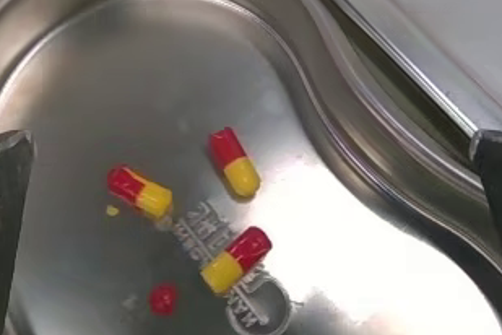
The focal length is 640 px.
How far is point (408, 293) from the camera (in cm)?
14.7
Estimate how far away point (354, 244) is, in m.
0.15
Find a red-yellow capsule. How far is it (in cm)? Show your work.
Location: (233, 160)
Edges: (216, 134), (253, 195)
Size in pixels = √((253 - 216)² + (195 - 134)²) = 71 px
True size ≈ 1.8 cm
Distance from the camera = focal length × true size / size in pixels = 640 × 1.8 / 71 = 16.2 cm
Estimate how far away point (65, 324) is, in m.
0.15
